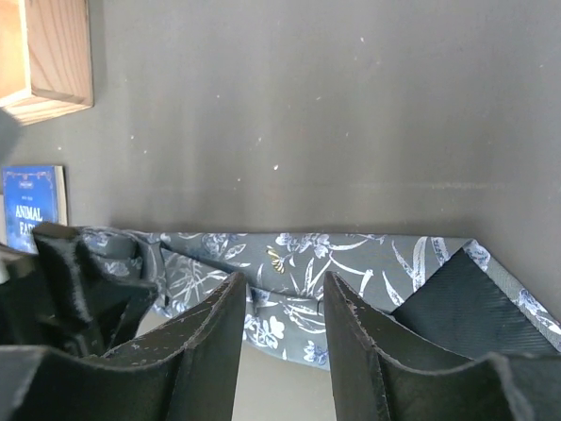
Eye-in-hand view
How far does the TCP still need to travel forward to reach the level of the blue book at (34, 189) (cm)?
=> Approximately 20.3 cm.
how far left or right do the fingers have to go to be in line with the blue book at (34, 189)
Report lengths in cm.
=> About 27.0 cm left.
